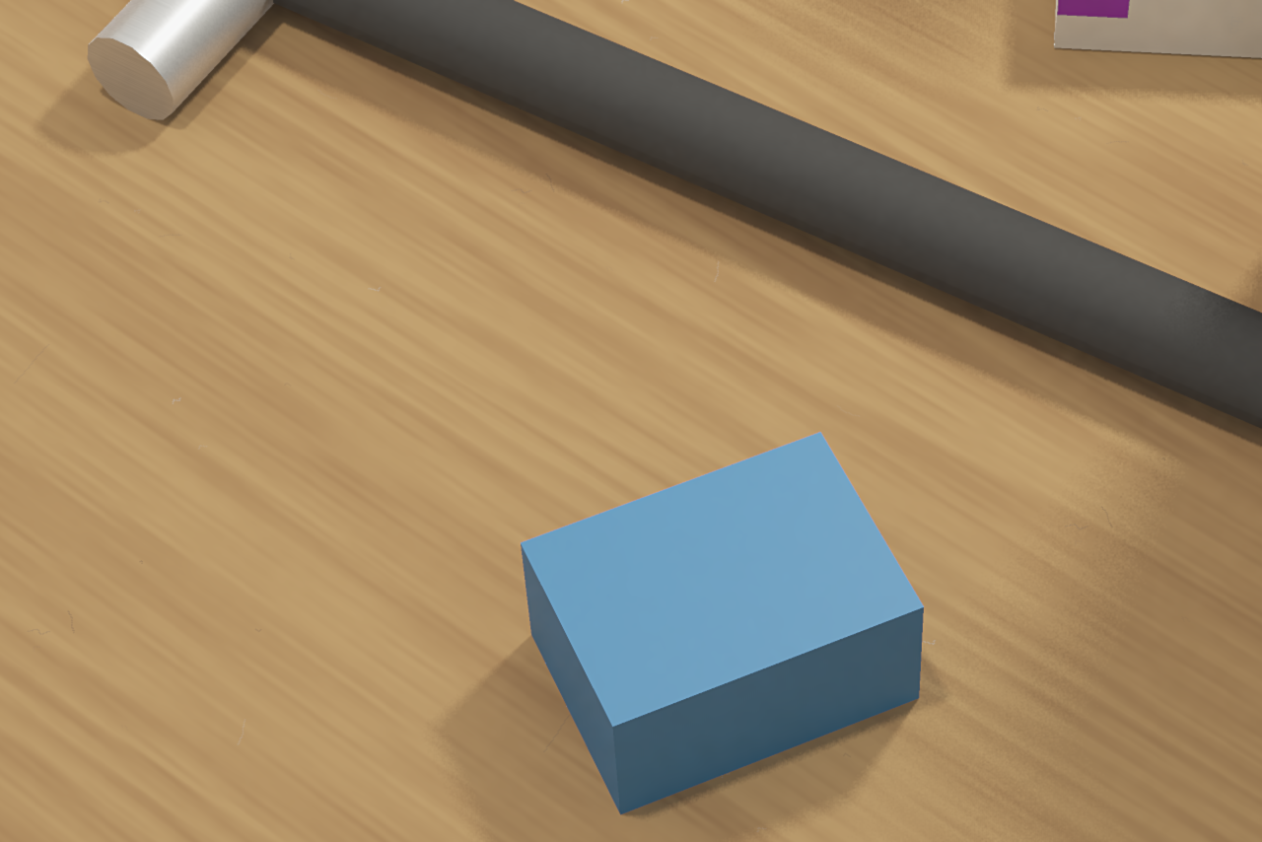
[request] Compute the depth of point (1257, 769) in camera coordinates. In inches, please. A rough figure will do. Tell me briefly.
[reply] In camera coordinates, point (1257, 769) has a depth of 28 inches.
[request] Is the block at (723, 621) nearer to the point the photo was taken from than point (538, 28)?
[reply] yes
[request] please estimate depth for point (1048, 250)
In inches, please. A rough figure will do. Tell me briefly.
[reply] Point (1048, 250) appears at a camera distance of 30 inches.
